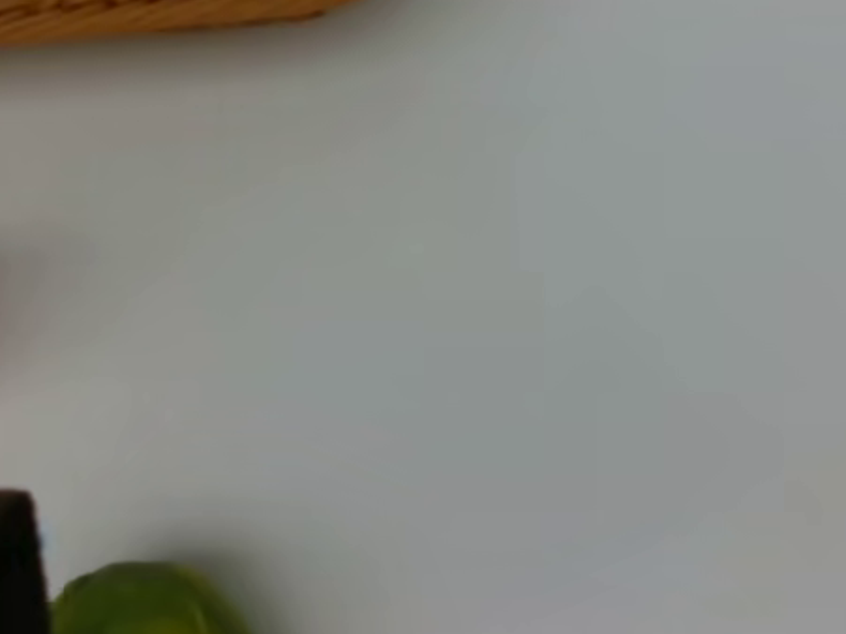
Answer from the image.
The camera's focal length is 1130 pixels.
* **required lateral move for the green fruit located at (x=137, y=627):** Left.
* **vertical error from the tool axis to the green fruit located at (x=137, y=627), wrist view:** Down by 0.145 m.
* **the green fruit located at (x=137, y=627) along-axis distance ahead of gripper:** 0.156 m.
